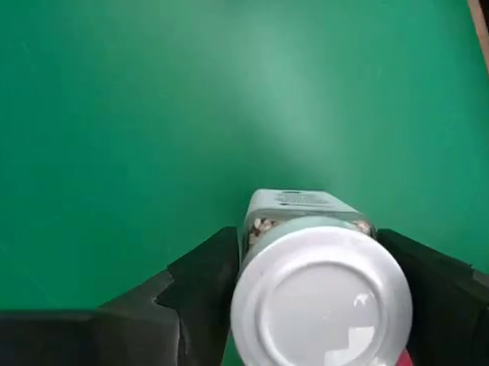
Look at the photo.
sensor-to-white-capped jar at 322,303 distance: 7.4 cm.
